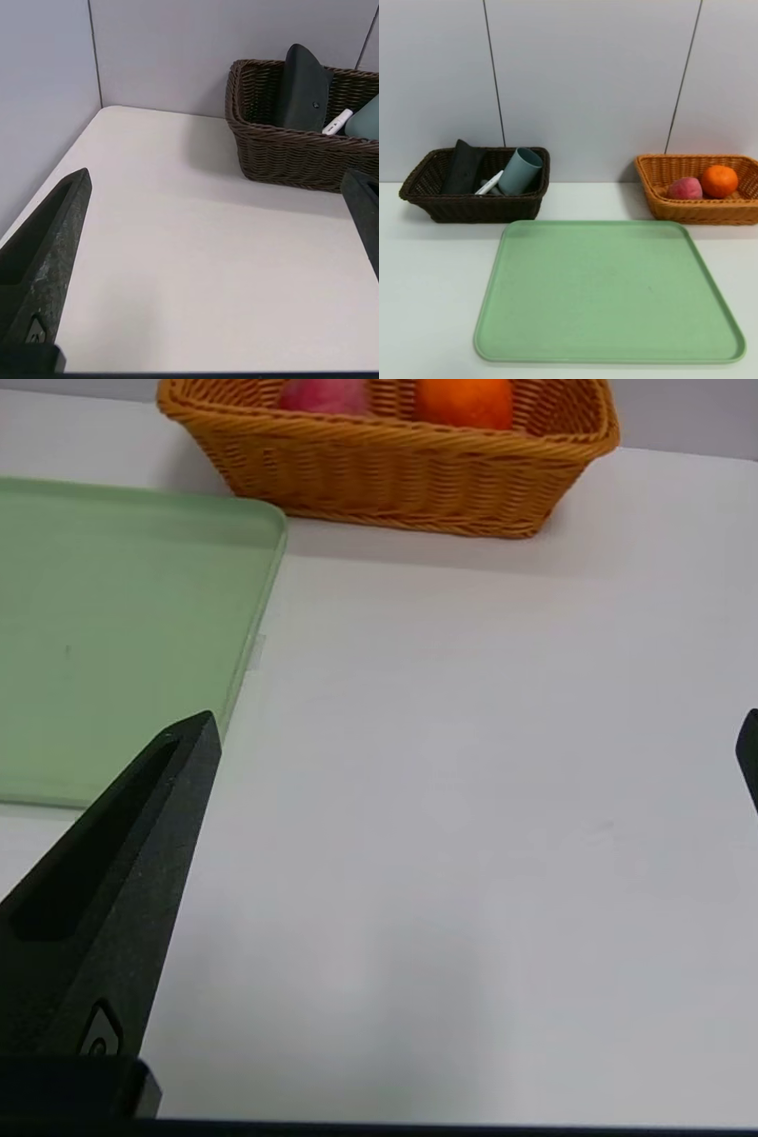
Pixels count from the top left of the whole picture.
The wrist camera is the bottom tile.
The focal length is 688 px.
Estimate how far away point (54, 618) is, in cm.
40.7
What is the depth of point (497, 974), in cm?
28.5
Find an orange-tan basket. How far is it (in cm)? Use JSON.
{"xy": [390, 478], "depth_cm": 45.1}
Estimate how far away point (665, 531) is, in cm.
52.5
